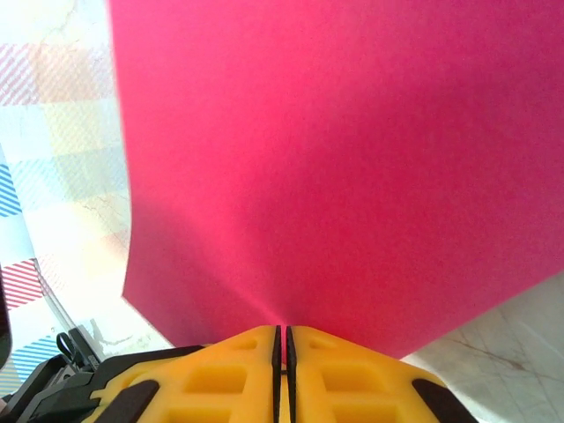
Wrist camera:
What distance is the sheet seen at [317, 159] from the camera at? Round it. 9 cm
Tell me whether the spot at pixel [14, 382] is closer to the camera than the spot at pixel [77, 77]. no
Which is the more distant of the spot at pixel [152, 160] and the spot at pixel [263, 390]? the spot at pixel [152, 160]
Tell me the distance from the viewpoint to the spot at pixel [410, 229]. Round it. 8 cm
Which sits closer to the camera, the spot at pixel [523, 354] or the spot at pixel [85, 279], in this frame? the spot at pixel [523, 354]
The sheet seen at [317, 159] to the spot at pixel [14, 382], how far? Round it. 82 cm
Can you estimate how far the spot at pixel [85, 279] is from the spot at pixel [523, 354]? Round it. 37 cm
